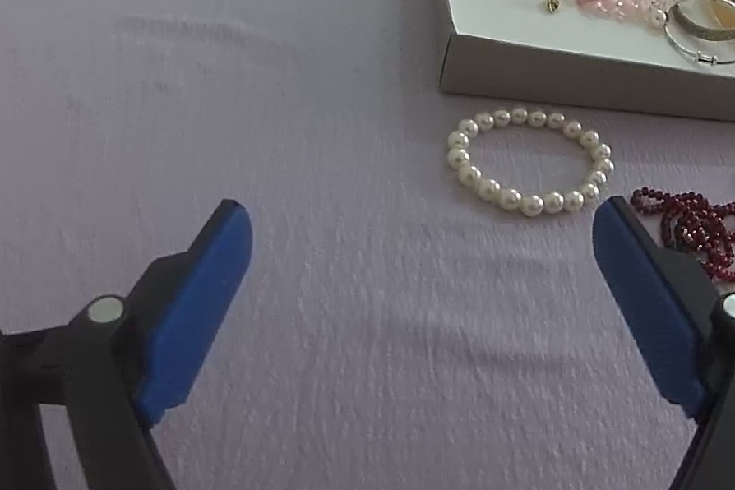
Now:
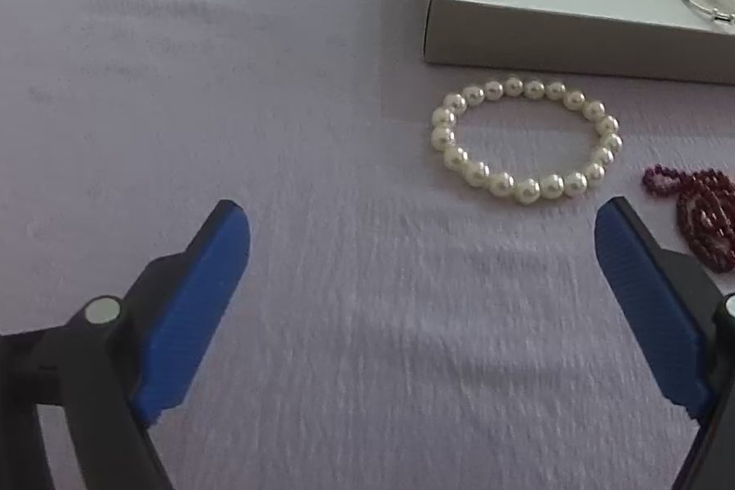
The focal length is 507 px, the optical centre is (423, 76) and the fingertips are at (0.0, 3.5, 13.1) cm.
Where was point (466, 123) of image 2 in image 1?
[478, 145]
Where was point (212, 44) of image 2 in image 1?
[243, 70]
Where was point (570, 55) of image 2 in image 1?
[569, 89]
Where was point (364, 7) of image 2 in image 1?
[385, 39]
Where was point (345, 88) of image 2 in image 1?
[369, 113]
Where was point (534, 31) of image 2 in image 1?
[538, 67]
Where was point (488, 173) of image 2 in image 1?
[498, 188]
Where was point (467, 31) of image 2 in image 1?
[480, 65]
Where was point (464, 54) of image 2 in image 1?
[476, 85]
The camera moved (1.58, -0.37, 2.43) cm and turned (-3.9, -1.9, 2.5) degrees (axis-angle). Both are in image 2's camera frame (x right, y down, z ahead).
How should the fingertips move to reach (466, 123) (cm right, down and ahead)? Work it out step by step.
Same point in image 1: (478, 145)
Lens distortion: small
Corrected for the turn = (478, 145) rotated by (3.9, 1.9, -2.5) degrees = (497, 108)
Parallax in x = 497 - 466 = 31 px
Pixels from centre = 497 - 423 = 74 px
Depth = (focal length × move right - pixels from centre × move ahead) / parallax = (507 × 1.58 - 74 × 2.43) / 31 = (801.06 - 179.82) / 31 = 621.24 / 31 = 20.0 cm
Right of the camera = (x - centre x) × depth / focal length = (466 - 423) × 20.0 / 507 = 1.7 cm
Down from the camera = (y - centre y) × depth / focal length = (123 - 76) × 20.0 / 507 = 1.9 cm
Offset = (right, down, depth) - fingertips = (1.7, 1.9, 20.0) - (0.0, 3.5, 13.1) = (1.7, -1.6, 6.9) cm
Would the fingertips close on that exact spot? no
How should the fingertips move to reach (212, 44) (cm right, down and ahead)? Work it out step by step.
Same point in image 1: (243, 70)
Lens distortion: too large to triangulate
Depth by eye ≈ 21.7 cm
Right of the camera ≈ -9.6 cm
Down from the camera ≈ -1.5 cm
Offset = (right, down, depth) - fingertips = (-9.6, -1.5, 21.7) - (0.0, 3.5, 13.1) = (-9.6, -5.0, 8.6) cm
Would the fingertips close on that exact spot? no
